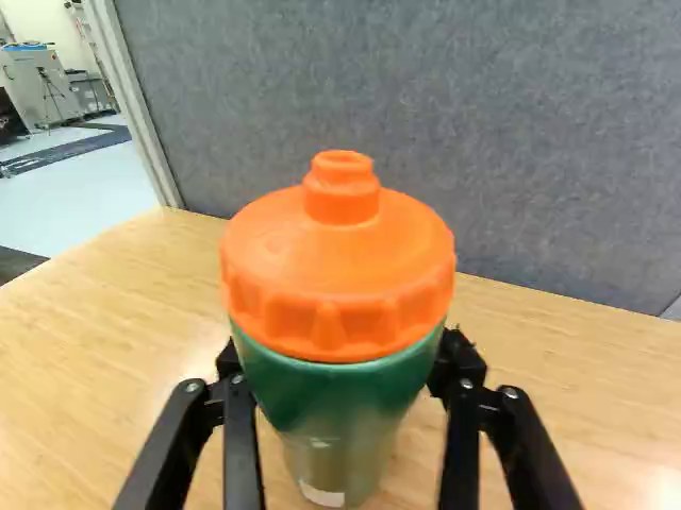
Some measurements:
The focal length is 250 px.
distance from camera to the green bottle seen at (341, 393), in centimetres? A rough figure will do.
About 7cm.
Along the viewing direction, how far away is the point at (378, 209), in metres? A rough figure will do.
About 0.08m.
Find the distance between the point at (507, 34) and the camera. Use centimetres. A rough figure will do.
About 24cm.
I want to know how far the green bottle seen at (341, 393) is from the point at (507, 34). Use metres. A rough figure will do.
About 0.35m.
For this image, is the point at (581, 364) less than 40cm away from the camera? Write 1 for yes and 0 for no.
1
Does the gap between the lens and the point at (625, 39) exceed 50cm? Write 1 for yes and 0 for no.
0
